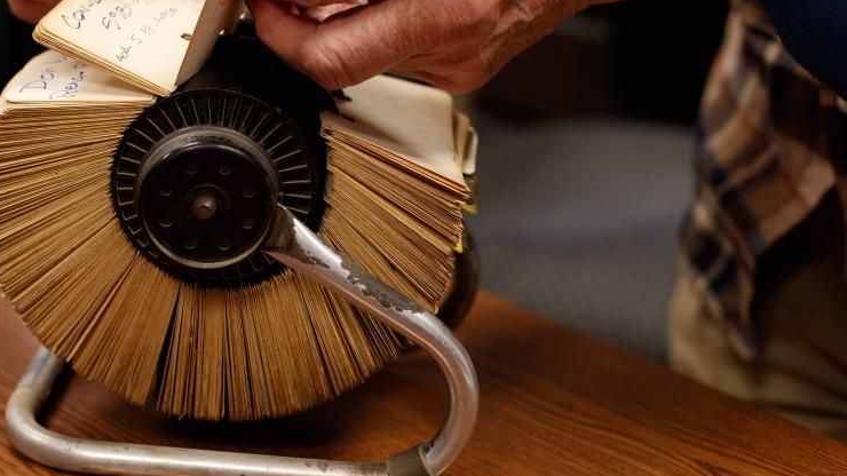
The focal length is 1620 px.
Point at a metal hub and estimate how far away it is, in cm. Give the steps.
Position in the image: (212, 184)
Edges: (116, 207), (322, 156)
Size in the image = sqrt((322 - 116)^2 + (207 - 156)^2) = 212 px
Real size ≈ 7.7 cm
Depth = focal length * real size / size in the image = 1620 * 7.7 / 212 = 58.8 cm
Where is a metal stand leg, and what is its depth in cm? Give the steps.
Position in the image: (258, 466)
Edges: (18, 447), (472, 371)
Size in the image = sqrt((472 - 18)^2 + (447 - 371)^2) = 460 px
Real size ≈ 17.2 cm
Depth = focal length * real size / size in the image = 1620 * 17.2 / 460 = 60.6 cm
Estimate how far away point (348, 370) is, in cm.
61.4
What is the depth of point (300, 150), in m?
0.589
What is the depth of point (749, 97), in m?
0.889
